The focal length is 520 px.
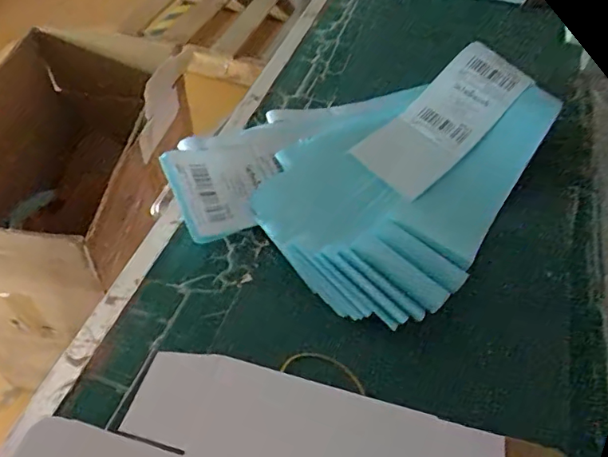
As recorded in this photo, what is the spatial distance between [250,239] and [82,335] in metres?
0.150

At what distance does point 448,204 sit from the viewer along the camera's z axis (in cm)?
48.2

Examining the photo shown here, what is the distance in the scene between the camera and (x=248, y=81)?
1.702 m

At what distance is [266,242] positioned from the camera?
44.0 cm

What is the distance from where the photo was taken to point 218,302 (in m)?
0.417

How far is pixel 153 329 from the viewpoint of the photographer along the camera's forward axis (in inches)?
15.33

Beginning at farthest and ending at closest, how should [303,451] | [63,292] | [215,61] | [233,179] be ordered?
1. [215,61]
2. [63,292]
3. [233,179]
4. [303,451]

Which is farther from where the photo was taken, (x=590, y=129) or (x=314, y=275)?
(x=590, y=129)

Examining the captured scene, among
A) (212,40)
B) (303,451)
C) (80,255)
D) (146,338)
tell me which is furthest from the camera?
(212,40)

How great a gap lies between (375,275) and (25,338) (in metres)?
0.733

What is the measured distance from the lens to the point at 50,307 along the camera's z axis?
32.25 inches

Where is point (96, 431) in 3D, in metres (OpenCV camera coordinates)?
(-0.129, 0.126, 0.320)

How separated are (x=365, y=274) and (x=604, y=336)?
0.195m

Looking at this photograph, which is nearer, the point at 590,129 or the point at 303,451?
the point at 303,451

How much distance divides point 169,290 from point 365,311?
0.158 m

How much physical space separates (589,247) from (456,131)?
0.562 ft

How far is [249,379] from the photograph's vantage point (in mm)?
362

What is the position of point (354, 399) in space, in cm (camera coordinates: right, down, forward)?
(3.5, 12.0, 36.0)

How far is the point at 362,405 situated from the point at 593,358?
0.188 m

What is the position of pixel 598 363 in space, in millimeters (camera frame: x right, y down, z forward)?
(226, 104, 397)

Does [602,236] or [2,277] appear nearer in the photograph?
[602,236]

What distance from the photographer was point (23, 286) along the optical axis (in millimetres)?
783

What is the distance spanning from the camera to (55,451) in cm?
30.7
